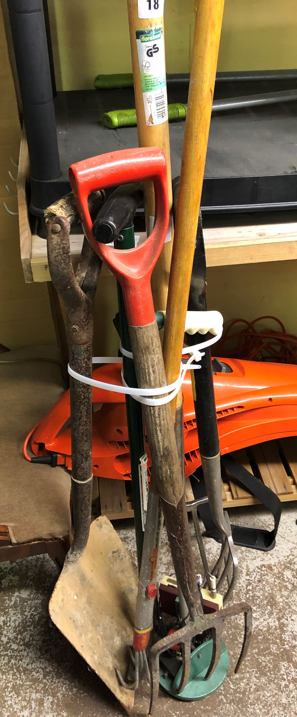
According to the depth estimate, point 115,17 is 1.40 metres from the camera.
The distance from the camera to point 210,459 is 1.14 metres.
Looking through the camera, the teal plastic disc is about 1.30 metres away.
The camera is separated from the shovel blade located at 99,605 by 1.27 metres.
